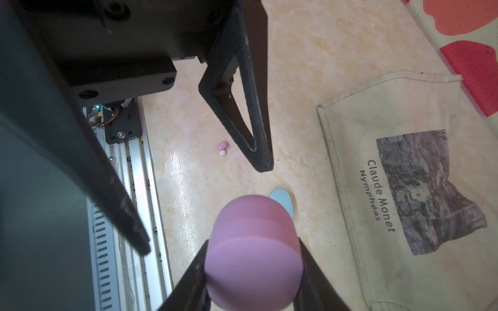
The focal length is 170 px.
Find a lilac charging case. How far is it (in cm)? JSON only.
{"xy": [253, 264], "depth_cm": 7.1}
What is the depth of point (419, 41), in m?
0.44
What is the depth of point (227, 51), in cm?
8.8
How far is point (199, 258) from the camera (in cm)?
8.2
